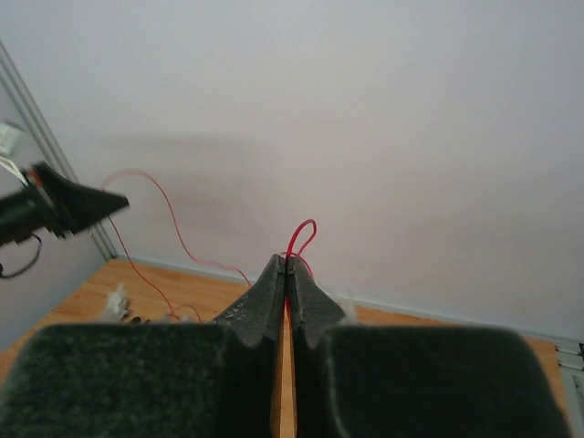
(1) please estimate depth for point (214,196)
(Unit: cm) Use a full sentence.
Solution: From where the picture was taken, point (214,196) is about 78.3 cm away.
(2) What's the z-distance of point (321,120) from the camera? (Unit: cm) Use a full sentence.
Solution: From the viewpoint of this photo, point (321,120) is 58.3 cm away.
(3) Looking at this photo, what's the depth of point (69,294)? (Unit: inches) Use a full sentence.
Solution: Measured from the camera, point (69,294) is 39.1 in away.
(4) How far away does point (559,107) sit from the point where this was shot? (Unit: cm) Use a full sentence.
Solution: Point (559,107) sits 44.7 cm from the camera.
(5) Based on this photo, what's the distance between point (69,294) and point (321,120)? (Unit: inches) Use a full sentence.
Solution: The straight-line distance between point (69,294) and point (321,120) is 34.4 in.
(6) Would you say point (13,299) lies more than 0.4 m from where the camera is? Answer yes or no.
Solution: Yes
